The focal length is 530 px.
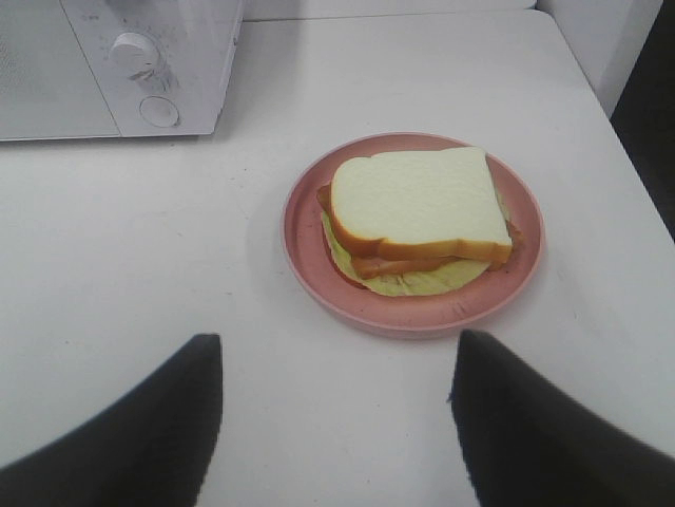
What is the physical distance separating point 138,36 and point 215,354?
1.318 ft

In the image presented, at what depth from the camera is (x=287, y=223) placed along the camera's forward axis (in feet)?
1.442

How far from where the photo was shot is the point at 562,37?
0.652 meters

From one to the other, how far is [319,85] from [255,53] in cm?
10.3

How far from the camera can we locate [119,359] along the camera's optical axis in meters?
0.391

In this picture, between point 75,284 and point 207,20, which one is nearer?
point 75,284

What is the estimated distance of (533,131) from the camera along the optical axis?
54.2 cm

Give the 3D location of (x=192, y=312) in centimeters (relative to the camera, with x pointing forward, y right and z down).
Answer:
(41.4, -11.4, 6.1)

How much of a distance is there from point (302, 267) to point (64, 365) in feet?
0.615

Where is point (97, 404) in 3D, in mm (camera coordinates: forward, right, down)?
(370, -167, 118)

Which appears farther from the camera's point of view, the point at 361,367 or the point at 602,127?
the point at 602,127

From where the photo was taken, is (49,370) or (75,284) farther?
(75,284)

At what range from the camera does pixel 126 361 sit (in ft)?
1.278

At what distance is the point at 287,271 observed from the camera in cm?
43.6

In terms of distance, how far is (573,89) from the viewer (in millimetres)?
586

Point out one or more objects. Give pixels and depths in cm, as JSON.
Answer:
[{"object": "plate", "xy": [307, 255], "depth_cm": 43.5}]

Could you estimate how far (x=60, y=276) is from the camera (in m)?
0.441

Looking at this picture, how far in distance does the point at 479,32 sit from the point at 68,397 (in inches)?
23.40
